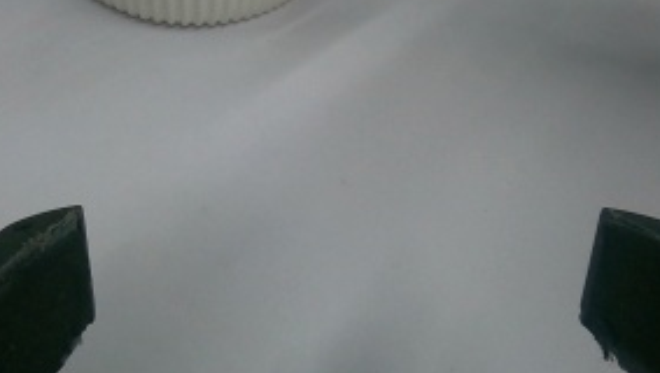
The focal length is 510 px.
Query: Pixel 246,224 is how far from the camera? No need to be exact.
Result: approximately 8 in
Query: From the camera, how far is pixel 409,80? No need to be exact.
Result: approximately 11 in
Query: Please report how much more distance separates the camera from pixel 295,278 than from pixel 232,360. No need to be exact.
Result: approximately 1 in
